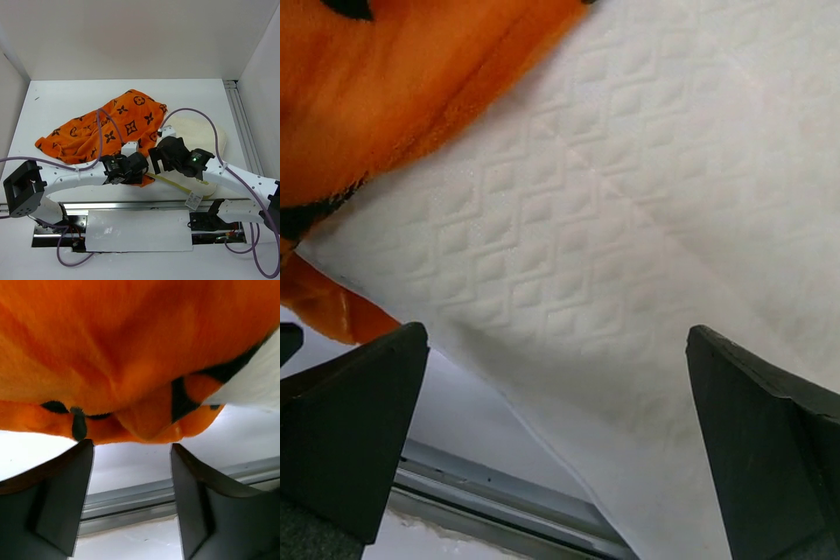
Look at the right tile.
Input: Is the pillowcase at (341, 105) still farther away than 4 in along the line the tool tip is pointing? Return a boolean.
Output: false
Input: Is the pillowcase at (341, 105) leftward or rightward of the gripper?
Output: left
